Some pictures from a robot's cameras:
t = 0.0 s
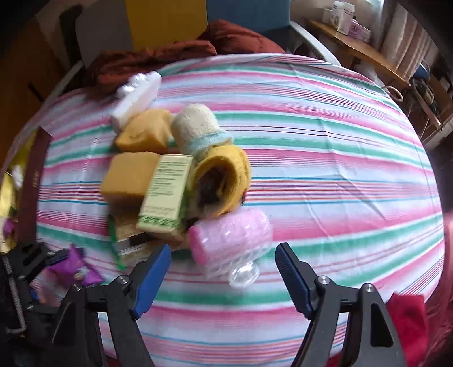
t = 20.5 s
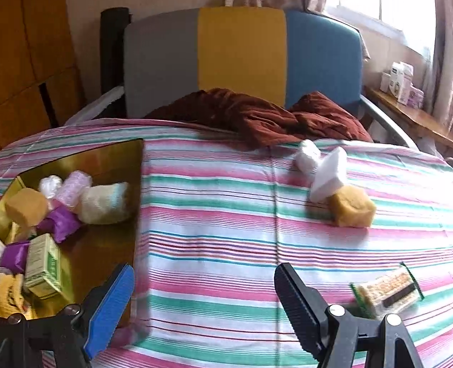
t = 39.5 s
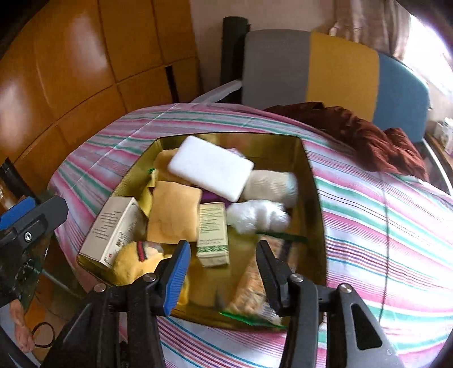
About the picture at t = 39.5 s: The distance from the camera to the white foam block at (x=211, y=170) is 20.9 cm.
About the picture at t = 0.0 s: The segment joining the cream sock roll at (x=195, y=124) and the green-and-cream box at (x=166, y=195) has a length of 7.2 cm.
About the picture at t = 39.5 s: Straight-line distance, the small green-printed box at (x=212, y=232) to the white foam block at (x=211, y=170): 7.6 cm.
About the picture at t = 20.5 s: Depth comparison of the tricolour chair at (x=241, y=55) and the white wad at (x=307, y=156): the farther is the tricolour chair.
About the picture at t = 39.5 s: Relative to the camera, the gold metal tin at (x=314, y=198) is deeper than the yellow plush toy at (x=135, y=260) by 4.3 cm.
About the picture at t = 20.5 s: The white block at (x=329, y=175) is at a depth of 27.4 cm.
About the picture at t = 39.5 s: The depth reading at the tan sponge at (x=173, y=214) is 18.0 cm.
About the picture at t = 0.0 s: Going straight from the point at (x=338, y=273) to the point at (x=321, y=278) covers 9.6 cm.
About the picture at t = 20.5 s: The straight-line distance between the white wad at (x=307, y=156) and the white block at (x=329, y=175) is 5.9 cm.
